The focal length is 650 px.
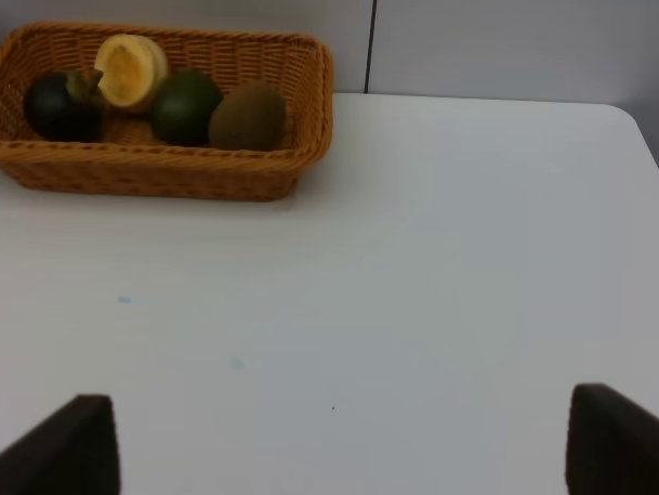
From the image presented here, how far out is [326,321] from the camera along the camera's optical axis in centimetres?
46.6

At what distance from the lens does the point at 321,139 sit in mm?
504

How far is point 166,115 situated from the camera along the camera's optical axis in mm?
548

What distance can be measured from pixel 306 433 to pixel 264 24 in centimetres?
38.9

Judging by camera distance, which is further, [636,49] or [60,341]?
[636,49]

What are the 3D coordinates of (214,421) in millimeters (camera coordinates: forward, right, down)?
(409, -72, 109)

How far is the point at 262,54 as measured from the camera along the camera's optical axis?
24.21 inches

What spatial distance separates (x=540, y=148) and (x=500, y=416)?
11.39 inches

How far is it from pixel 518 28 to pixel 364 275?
0.947 feet

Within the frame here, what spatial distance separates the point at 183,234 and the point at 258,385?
0.154 m

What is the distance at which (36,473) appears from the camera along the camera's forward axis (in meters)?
0.096

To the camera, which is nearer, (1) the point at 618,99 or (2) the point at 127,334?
(2) the point at 127,334

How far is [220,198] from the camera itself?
545mm

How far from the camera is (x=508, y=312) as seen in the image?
478mm

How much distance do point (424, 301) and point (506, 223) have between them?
4.49 inches

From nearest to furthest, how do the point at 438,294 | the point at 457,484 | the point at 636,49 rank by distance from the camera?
the point at 457,484, the point at 438,294, the point at 636,49

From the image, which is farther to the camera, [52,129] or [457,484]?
[52,129]

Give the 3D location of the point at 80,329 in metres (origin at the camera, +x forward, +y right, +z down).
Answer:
(0.454, -0.173, 0.057)

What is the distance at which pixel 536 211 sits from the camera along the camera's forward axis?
55.2 cm

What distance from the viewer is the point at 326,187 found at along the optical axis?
56.5 centimetres

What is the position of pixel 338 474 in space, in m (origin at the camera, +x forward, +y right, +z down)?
(0.389, 0.005, 0.135)

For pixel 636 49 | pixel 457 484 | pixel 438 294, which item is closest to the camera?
pixel 457 484

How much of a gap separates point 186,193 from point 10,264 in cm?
14.3
